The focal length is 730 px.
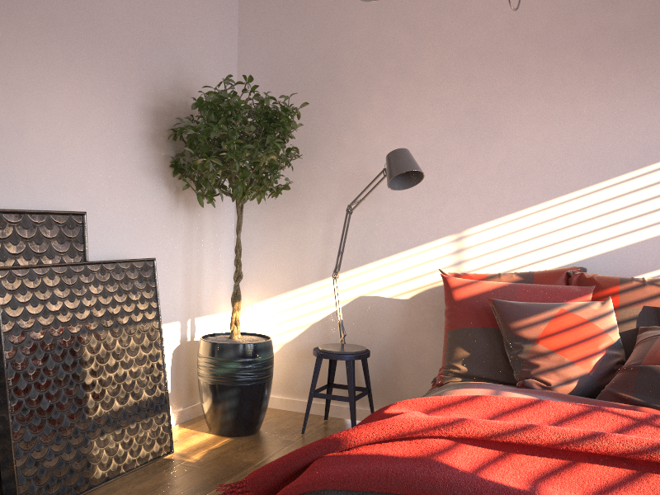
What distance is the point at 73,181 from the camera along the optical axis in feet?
11.4

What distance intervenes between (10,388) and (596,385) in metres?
2.42

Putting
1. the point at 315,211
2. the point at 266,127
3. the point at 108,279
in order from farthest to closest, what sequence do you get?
the point at 315,211 → the point at 266,127 → the point at 108,279

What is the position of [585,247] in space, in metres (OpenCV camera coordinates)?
(1.38, 0.00, 3.96)

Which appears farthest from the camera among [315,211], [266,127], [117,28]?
[315,211]

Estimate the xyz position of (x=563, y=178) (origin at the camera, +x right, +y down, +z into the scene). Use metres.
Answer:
(1.27, -0.37, 4.00)

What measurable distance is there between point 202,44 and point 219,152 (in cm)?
82

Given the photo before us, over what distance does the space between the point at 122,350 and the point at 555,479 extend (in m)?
2.20

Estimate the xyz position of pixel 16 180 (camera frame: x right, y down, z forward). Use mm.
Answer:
(-1349, -289, 3153)

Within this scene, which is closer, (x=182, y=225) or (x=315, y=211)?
(x=182, y=225)

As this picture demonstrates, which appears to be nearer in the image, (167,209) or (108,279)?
(108,279)

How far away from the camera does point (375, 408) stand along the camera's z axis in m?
4.46

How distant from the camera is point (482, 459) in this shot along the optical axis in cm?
215

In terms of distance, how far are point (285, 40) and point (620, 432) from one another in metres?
3.25

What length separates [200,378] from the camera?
4092 millimetres

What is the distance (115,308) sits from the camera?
3483mm

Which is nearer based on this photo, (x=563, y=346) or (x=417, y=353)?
(x=563, y=346)

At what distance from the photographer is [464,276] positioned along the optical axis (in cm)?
398

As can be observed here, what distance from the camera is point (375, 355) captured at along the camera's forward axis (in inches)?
175

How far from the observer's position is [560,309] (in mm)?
3385

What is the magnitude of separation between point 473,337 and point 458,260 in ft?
2.76

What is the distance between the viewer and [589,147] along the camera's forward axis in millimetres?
3944

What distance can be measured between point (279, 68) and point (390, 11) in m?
0.78
